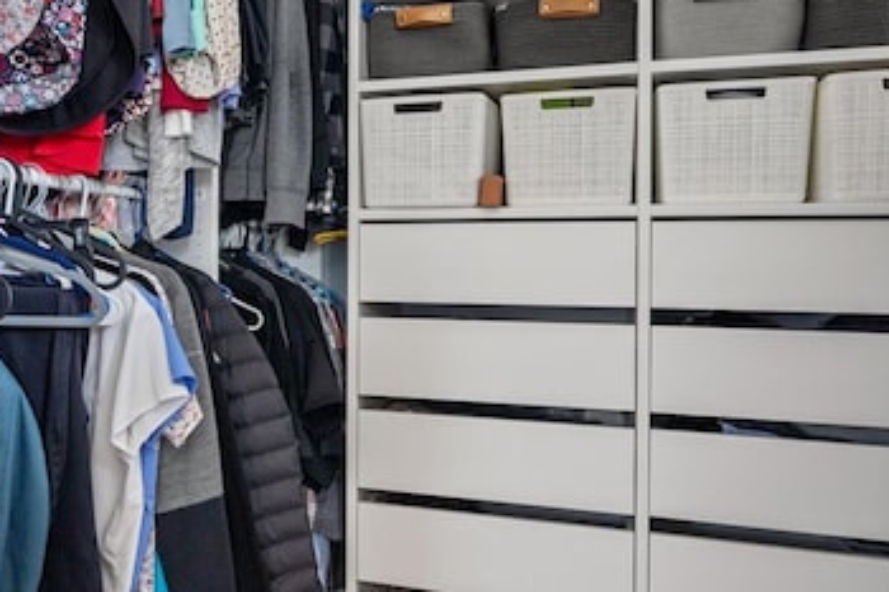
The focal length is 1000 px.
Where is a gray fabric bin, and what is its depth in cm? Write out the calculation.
Pixel: (730, 13)
Edge pixels: (654, 26), (803, 3)
Size in pixels = √((803 - 654)² + (26 - 3)²) = 151 px
Physical size ≈ 27.7 cm
Depth = focal length · physical size / size in pixels = 1000 · 27.7 / 151 = 183.4 cm
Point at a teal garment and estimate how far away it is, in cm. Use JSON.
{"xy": [8, 504], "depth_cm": 129.2}
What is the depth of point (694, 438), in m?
1.827
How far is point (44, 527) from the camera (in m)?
1.297
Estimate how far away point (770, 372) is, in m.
1.792
